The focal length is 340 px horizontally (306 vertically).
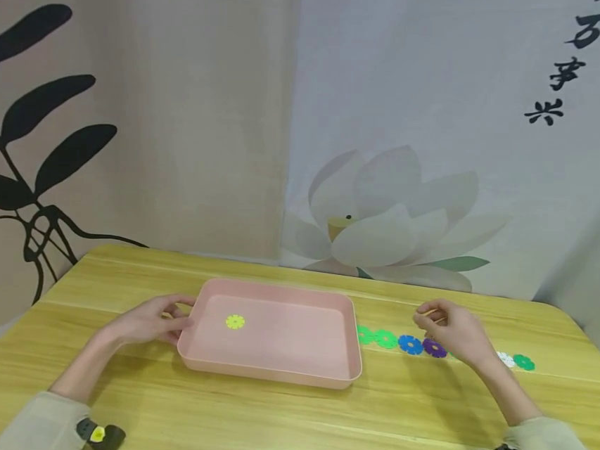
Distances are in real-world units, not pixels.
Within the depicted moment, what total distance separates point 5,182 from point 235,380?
18.43 inches

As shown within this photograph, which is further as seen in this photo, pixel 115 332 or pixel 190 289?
pixel 190 289

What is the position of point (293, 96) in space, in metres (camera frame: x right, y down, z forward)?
(-0.010, -0.207, 0.497)

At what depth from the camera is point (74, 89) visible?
1.630ft

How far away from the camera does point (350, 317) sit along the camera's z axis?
578 millimetres

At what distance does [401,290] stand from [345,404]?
1.019 feet

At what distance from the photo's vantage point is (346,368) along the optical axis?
0.510 metres

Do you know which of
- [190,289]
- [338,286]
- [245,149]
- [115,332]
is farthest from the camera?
[338,286]

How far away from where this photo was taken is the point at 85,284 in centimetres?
58.5

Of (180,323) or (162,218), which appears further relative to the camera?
(162,218)

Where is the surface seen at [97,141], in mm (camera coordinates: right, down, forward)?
(-341, -156, 552)

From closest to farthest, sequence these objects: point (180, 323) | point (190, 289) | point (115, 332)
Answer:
point (115, 332)
point (180, 323)
point (190, 289)

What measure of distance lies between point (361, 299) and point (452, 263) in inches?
8.15

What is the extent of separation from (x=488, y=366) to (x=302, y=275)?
1.200 ft

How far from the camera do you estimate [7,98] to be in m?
0.441

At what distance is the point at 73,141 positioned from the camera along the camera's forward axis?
1.749 feet

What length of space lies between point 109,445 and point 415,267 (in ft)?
1.940

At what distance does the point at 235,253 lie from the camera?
0.694 m

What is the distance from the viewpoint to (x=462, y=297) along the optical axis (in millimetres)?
716

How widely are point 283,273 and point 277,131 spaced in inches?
12.52

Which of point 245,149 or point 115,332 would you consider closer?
point 115,332

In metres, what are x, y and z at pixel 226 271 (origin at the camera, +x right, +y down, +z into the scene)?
(-0.151, 0.105, 0.678)

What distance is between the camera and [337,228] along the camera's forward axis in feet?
2.164
